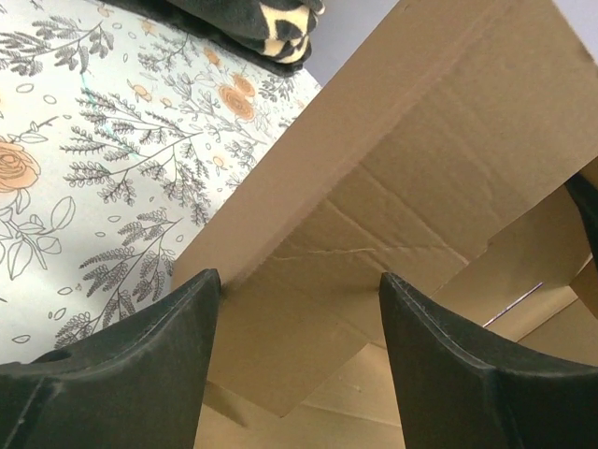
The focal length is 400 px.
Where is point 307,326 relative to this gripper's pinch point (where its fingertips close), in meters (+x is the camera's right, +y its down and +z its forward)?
(0.003, 0.020, 0.010)

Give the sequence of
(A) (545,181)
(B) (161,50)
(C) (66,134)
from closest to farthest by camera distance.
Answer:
(A) (545,181) → (C) (66,134) → (B) (161,50)

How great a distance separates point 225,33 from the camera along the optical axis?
39.6 centimetres

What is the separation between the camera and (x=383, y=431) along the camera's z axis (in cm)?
26.4

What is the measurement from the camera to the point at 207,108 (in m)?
0.33

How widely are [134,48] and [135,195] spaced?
14.0 cm

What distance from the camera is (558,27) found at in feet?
0.37

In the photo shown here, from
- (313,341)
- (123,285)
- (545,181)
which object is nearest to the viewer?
(545,181)

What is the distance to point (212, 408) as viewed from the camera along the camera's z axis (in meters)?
0.18

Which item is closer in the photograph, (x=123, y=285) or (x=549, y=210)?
(x=123, y=285)

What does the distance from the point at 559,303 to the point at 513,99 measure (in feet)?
0.78

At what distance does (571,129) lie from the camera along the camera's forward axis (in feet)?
0.42

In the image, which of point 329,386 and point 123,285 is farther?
point 329,386

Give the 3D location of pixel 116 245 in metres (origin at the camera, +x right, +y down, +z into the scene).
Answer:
(-0.088, 0.010, 0.195)

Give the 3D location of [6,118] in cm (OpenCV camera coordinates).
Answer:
(-13.7, -5.0, 18.9)

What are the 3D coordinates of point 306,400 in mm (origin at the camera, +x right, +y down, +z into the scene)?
(5, 101, 229)

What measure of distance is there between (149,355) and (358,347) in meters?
0.11

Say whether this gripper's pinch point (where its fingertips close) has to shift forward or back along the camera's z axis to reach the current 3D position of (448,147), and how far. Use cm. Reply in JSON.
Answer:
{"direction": "back", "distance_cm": 2.2}

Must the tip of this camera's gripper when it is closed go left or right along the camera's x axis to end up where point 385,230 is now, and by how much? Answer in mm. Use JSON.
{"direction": "right", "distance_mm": 29}

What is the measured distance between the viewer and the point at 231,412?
190 millimetres

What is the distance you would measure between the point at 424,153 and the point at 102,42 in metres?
0.25

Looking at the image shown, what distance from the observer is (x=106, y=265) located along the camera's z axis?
7.31 inches

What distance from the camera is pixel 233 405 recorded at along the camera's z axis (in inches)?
7.59

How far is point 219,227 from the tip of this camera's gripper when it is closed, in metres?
0.05

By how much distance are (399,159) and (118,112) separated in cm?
19.2

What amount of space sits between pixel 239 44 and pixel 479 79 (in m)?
0.36

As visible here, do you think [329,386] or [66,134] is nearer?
[66,134]
